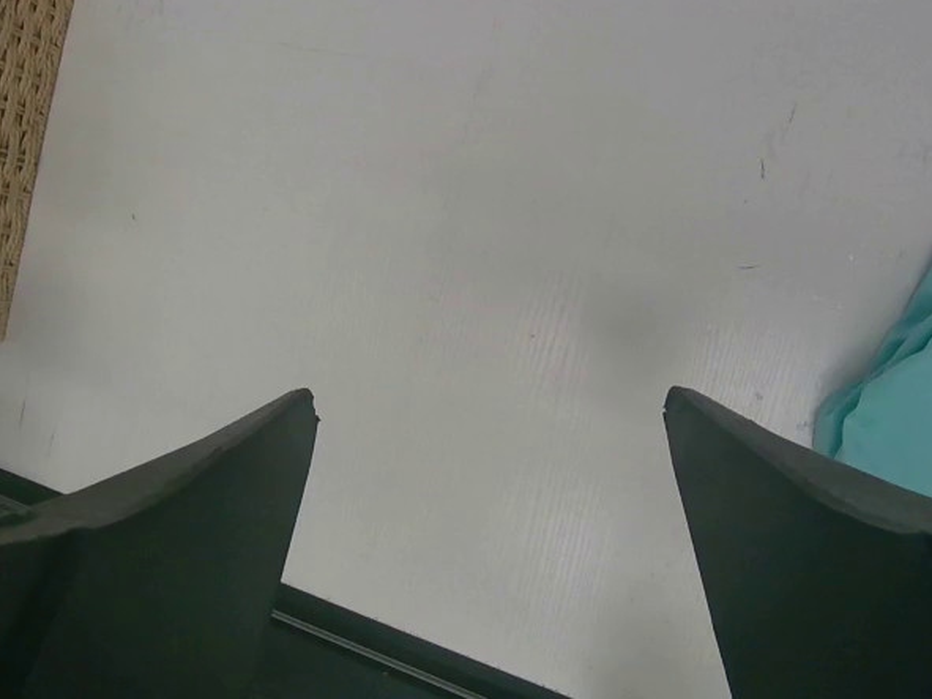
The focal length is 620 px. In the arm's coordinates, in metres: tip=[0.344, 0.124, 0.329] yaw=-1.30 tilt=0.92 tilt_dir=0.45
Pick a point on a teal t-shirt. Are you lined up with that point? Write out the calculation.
Teal t-shirt: pixel (926, 399)
Spot straight below the gripper: (591, 357)
Error right in the picture ≈ 0.201 m
Error up in the picture ≈ -0.023 m
Picture right, in the arm's axes = (cos(yaw), sin(yaw)) = (cos(-1.30), sin(-1.30)) = (0.267, -0.964)
Picture up, in the arm's axes = (-sin(yaw), cos(yaw)) = (0.964, 0.267)
Move = error right × picture right + error up × picture up = 0.201 × (0.267, -0.964) + (-0.023) × (0.964, 0.267) = (0.031, -0.200) m
New position = tip + move = (0.344, 0.124) + (0.031, -0.200) = (0.375, -0.076) m
Length of the move = √(0.031² + (-0.200)²) = 0.202 m
Lined up (within 0.02 m)? 0.202 ≥ 0.02, so no
